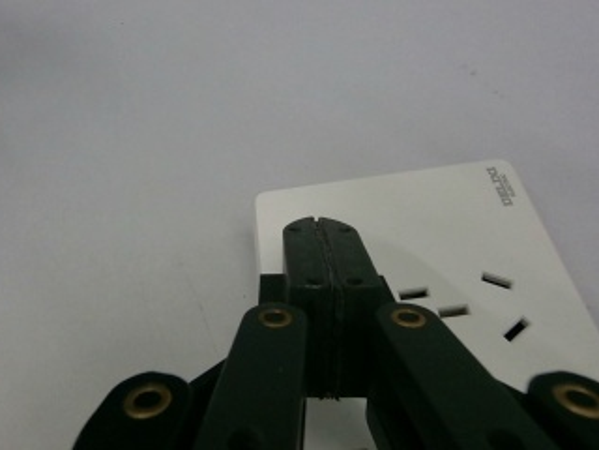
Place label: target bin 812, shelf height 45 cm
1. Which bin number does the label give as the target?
The label gives bin 812 as the target.
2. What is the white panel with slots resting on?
It is resting on a plain, pale surface.
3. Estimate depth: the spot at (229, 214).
Approx. 15.8 centimetres
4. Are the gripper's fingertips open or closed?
Closed together
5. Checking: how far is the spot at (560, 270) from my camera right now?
Approx. 11.4 centimetres
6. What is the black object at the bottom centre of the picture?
A robot gripper
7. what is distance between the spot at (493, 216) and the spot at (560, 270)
Approx. 2.3 centimetres
